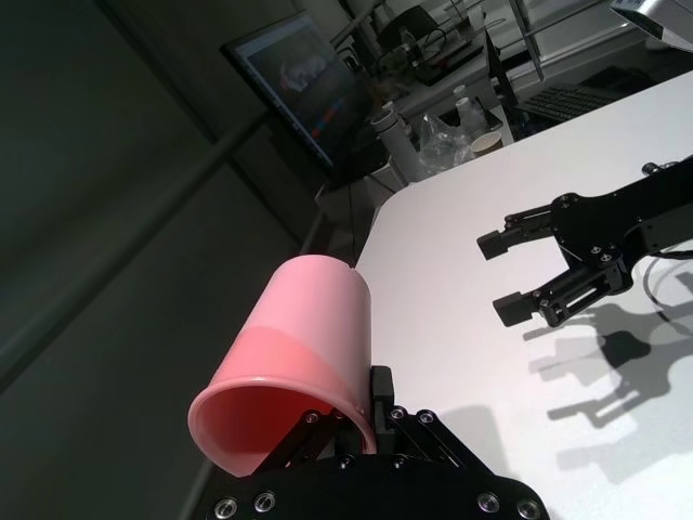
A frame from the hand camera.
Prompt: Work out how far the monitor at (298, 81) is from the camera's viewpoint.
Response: About 43.6 inches.

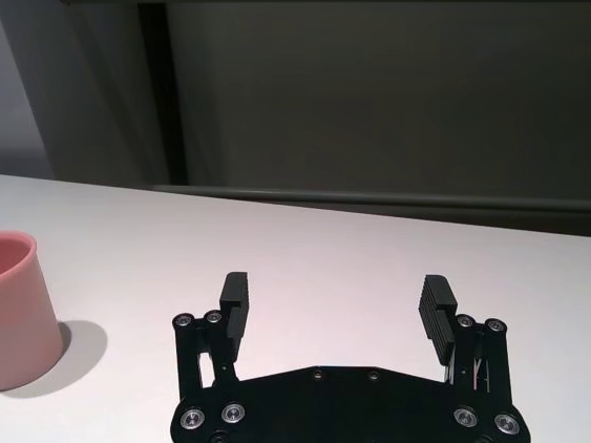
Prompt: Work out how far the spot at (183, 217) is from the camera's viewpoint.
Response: About 18.0 inches.

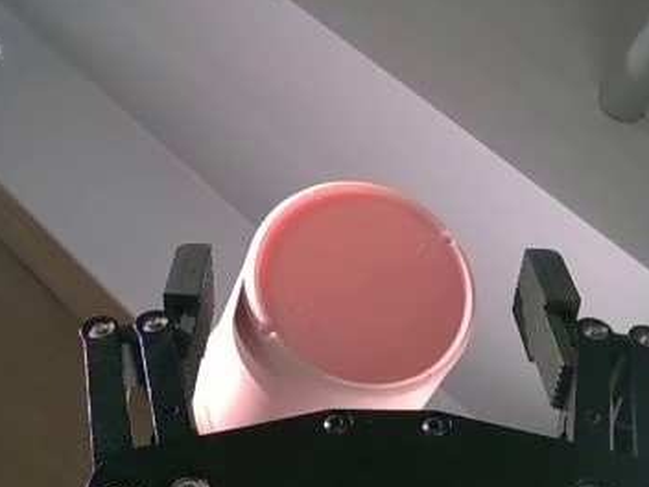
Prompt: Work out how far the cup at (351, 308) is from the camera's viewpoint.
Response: About 6.3 inches.

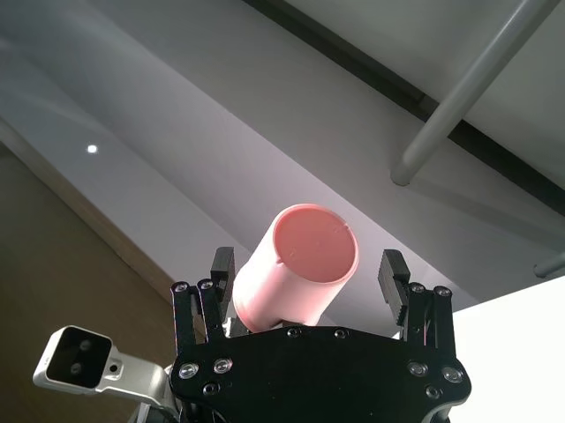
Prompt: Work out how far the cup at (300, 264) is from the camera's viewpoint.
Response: About 7.2 inches.

